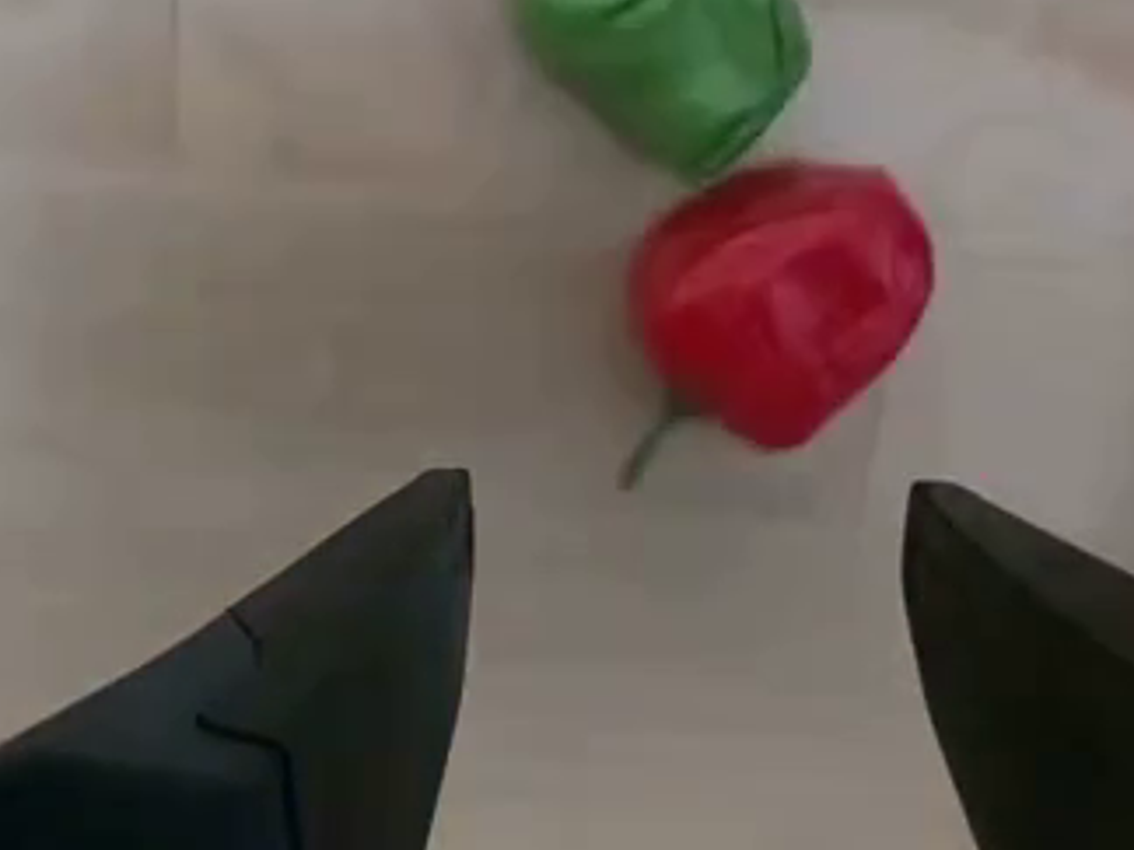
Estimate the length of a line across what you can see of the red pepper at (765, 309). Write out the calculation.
Real size ≈ 3.5 cm
Edges: (652, 371), (922, 224)
Size in pixels = √((922 − 652)² + (371 − 224)²) = 307 px
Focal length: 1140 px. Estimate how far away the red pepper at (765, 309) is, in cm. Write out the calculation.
Distance from the camera = focal length × real size / size in pixels = 1140 × 3.5 / 307 = 13.0 cm
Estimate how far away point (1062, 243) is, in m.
0.149
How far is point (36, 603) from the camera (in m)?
0.140
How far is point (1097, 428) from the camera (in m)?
0.156
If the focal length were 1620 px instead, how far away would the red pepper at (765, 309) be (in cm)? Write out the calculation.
Distance from the camera = focal length × real size / size in pixels = 1620 × 3.5 / 307 = 18.5 cm
